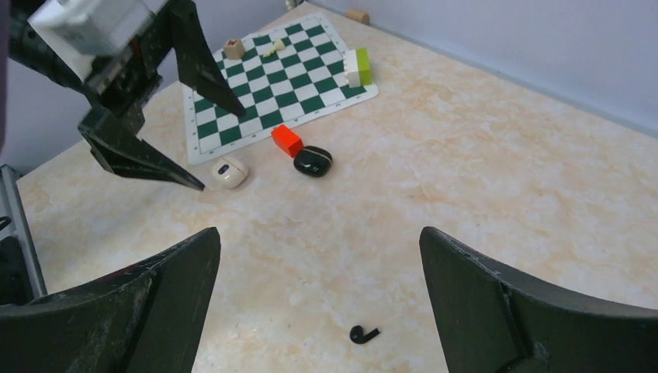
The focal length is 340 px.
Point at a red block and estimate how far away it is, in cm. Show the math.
Position in the image: (285, 141)
Edge pixels: (275, 128), (299, 152)
Size in pixels = sqrt((299 - 275)**2 + (152 - 128)**2) = 34 px
Real size ~ 5.4 cm
Depth = focal length * real size / size in pixels = 340 * 5.4 / 34 = 54.0 cm
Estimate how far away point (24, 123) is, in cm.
62.2
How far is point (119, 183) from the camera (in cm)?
55.3
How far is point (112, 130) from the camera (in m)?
0.239
